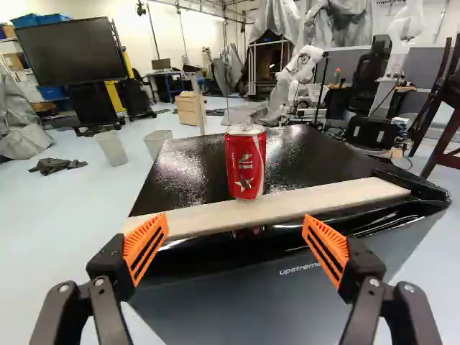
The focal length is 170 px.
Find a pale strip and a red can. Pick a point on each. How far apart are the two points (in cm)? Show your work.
Pale strip: pixel (218, 217), depth ~ 24.0 cm
Red can: pixel (245, 139), depth ~ 21.3 cm
Difference across the image ~ 10.8 cm
Depth difference = 24.0 - 21.3 = 2.7 cm
Distance = sqrt(difference across the image**2 + depth difference**2) = sqrt(10.8**2 + 2.7**2) = 11.1 cm
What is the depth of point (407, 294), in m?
0.094
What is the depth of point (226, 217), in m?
0.239
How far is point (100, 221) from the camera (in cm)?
137.7
